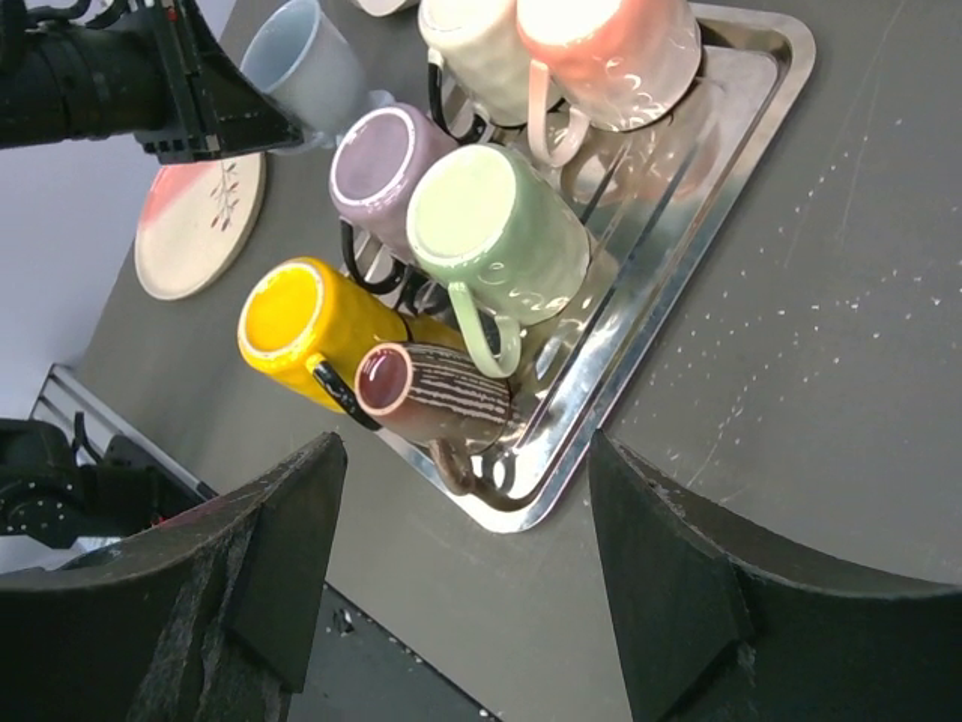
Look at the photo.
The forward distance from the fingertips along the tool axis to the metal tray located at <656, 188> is 237 millimetres.
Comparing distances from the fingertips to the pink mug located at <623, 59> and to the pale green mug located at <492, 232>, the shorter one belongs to the pale green mug.
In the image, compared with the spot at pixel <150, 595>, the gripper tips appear higher.
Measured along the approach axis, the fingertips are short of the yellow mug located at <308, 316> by 181 millimetres.
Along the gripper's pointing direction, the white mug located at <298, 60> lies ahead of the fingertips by 346 millimetres.
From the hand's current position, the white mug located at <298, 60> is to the left.
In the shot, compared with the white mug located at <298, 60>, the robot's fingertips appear lower.
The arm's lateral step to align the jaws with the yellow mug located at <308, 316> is 104 millimetres left.
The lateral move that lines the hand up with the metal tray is 113 millimetres right.
